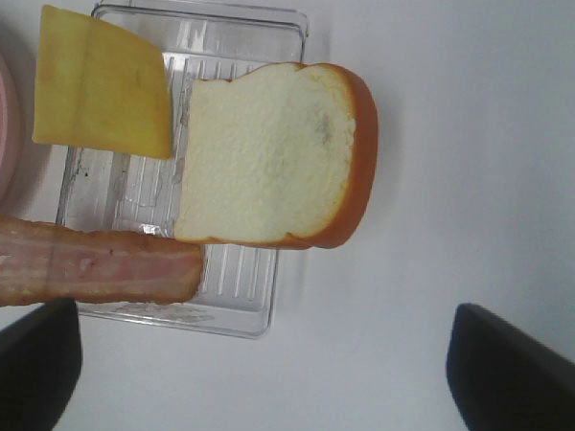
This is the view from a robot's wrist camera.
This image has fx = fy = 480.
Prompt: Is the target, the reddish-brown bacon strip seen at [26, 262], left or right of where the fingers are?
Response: I'd say left.

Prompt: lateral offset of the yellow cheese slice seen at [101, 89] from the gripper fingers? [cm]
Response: I'd say 9.9 cm to the left.

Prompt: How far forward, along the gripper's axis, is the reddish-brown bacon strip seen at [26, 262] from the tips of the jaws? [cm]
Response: About 14.0 cm.

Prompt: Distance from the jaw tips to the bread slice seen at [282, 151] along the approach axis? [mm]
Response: The bread slice seen at [282, 151]: 156 mm.

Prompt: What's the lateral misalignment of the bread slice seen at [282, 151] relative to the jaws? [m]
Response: It's 0.011 m to the right.

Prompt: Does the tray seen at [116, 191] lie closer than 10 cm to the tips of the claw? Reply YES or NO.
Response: NO

